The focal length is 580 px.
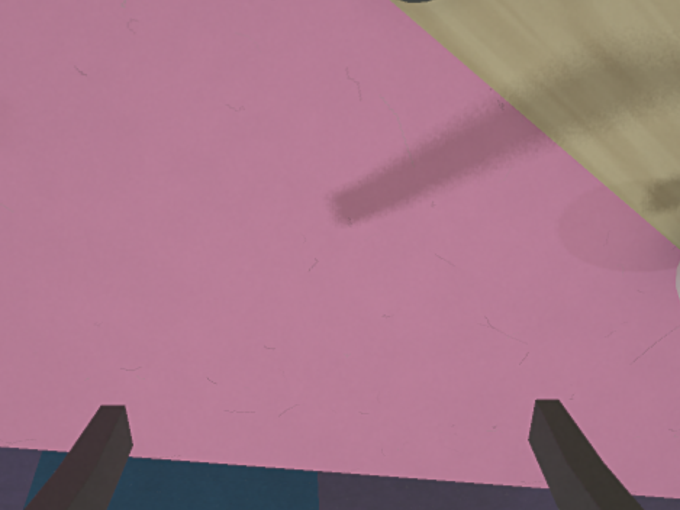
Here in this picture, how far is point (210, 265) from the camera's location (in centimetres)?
19.8

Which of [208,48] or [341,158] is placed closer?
[208,48]

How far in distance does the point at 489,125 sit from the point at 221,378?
15.0 cm

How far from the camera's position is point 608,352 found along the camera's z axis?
0.821 ft

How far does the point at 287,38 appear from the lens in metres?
0.15

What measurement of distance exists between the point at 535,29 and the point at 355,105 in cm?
5.0

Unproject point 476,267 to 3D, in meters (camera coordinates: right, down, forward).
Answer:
(0.049, 0.004, 0.208)

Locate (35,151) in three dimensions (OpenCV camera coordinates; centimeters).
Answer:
(-8.6, -2.9, 16.3)

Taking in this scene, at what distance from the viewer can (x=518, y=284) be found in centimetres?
21.6

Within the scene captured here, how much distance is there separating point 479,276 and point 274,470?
4.127ft

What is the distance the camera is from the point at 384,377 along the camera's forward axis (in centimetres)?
25.1

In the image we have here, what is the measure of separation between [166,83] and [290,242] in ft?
0.21

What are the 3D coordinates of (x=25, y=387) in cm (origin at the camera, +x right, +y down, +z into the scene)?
(-13.0, 5.5, 23.8)

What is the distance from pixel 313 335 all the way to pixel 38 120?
0.12 meters

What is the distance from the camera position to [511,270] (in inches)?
8.28

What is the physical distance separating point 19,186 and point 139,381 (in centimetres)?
10.2

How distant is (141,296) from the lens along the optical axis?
0.21 m

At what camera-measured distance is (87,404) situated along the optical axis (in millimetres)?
249

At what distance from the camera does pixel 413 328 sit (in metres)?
0.23
